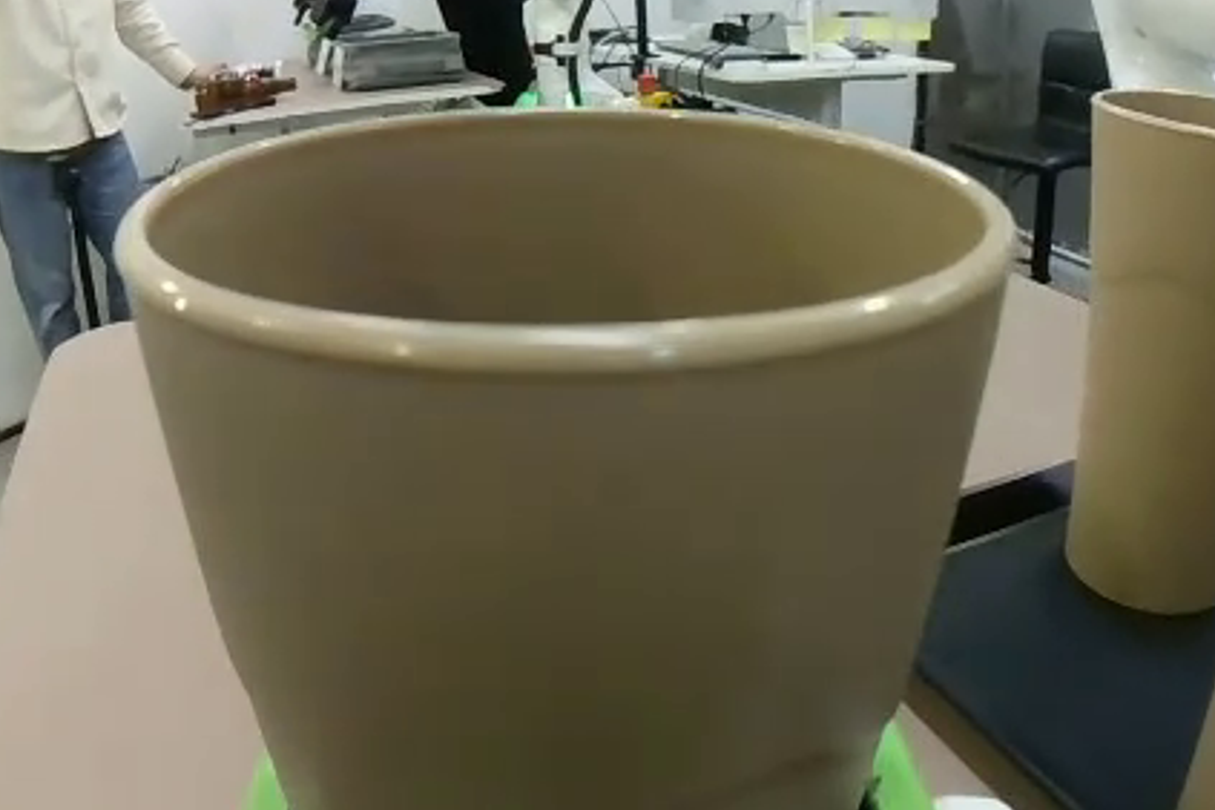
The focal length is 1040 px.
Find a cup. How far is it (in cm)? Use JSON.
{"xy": [570, 417], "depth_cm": 5.6}
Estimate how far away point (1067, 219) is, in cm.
341.8
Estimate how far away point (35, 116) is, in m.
1.898
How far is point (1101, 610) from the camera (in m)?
0.305
